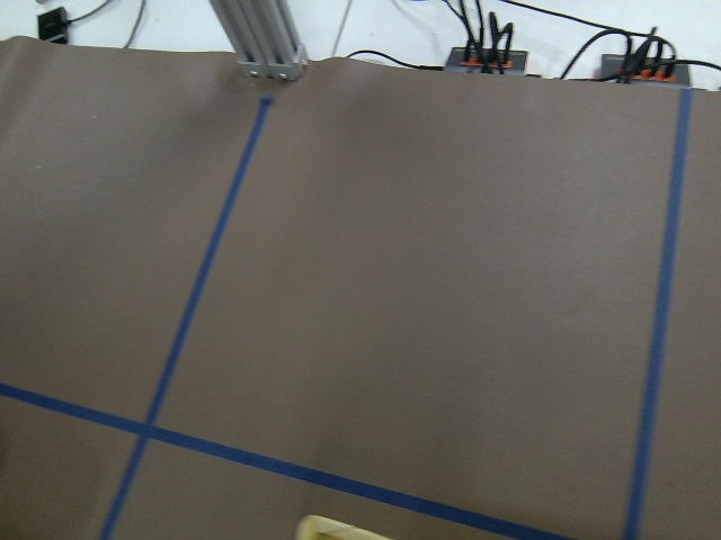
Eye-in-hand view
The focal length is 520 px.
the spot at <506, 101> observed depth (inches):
19.8
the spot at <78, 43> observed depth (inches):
31.0
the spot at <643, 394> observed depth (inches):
15.6
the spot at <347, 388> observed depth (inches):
17.1
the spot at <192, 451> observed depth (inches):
17.3
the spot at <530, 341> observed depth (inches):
16.7
